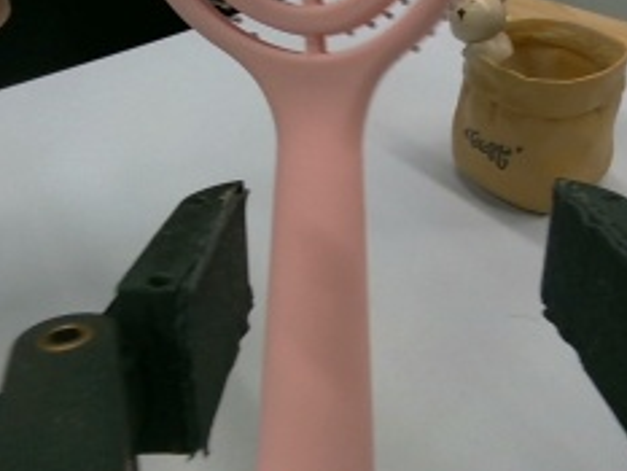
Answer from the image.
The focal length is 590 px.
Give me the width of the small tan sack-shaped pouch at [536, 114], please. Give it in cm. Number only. 7.5
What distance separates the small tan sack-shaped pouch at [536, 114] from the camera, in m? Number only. 0.267
